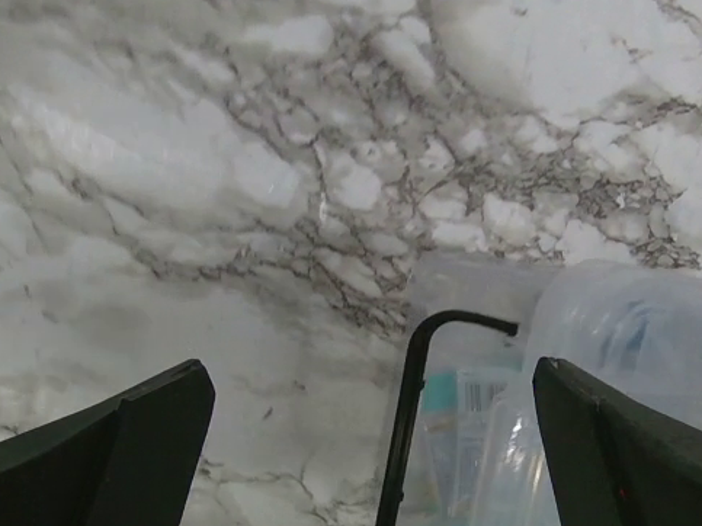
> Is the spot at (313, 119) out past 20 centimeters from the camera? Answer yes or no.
Yes
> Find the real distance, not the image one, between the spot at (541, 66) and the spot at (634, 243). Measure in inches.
It comes to 5.0 inches.
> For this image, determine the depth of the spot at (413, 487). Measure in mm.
Roughly 305 millimeters.
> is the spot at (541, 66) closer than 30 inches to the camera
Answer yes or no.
Yes
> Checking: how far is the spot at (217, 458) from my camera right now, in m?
Estimated at 0.269 meters.
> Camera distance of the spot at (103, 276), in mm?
About 244 millimeters from the camera.
